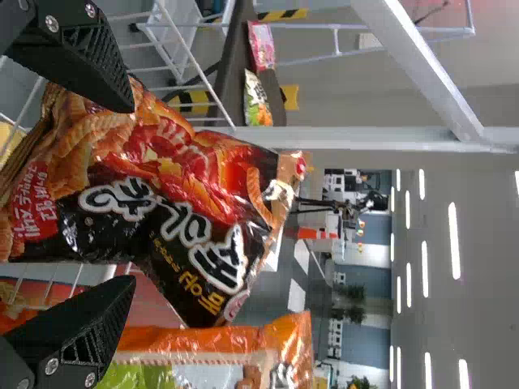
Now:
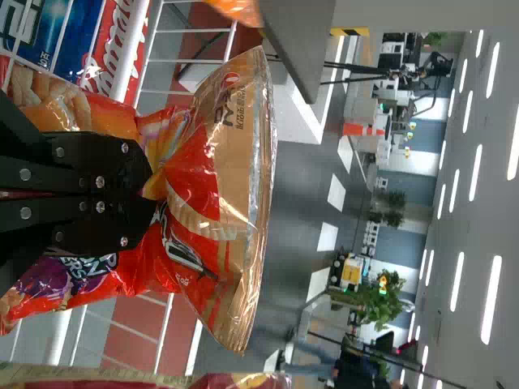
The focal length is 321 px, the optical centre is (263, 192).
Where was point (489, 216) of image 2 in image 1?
[445, 313]
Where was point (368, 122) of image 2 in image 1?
[321, 226]
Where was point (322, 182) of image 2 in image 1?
[281, 287]
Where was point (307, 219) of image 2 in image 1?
hidden
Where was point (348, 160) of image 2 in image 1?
[305, 261]
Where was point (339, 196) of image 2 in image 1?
[299, 300]
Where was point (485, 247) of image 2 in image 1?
[448, 347]
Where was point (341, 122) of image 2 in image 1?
[296, 228]
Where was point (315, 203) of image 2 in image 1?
[275, 310]
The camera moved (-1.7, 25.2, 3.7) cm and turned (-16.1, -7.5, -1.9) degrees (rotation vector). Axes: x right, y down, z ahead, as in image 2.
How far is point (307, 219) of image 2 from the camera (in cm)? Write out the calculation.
Match in image 1: hidden, so can't triangulate
Estimated depth ≈ 497.0 cm
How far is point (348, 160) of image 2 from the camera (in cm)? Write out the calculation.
Match in image 1: (305, 261)
Lens distortion: small
Corrected for the turn = (305, 261) rotated by (16.1, 7.5, 1.9) degrees = (347, 172)
Shift in y = 172 - 160 = 12 px
Pixels from centre = 172 - 192 = -20 px
Depth = (focal length * move down - pixels from centre * move ahead) / shift = (321 * 25.2 - (-20) * 3.7) / 12 = (8089.2 - (-74)) / 12 = 8163.2 / 12 = 680.3 cm
